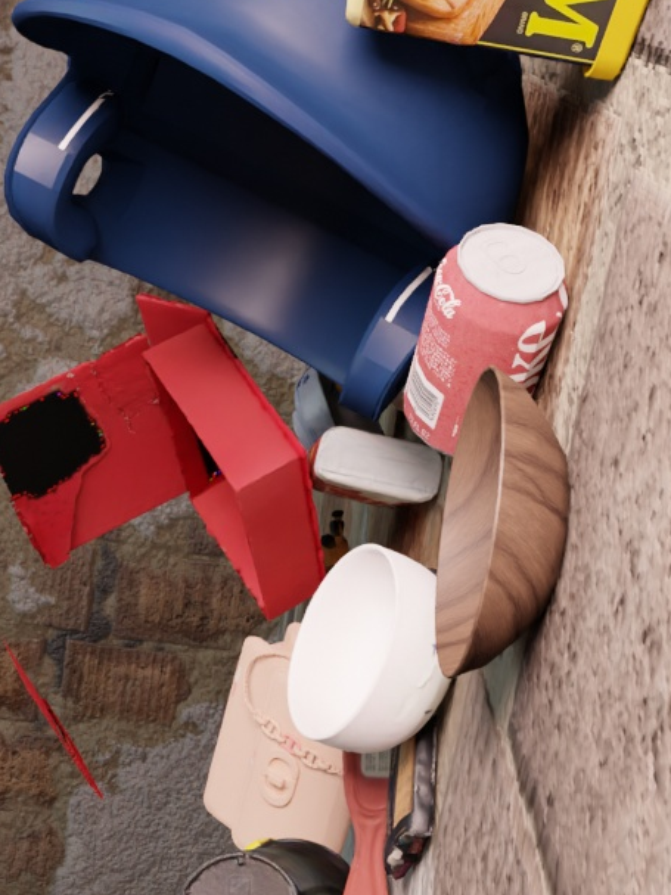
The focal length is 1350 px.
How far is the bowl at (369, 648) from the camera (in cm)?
68.9
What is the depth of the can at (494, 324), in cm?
56.5
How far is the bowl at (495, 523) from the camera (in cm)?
51.5
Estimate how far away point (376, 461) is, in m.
0.910
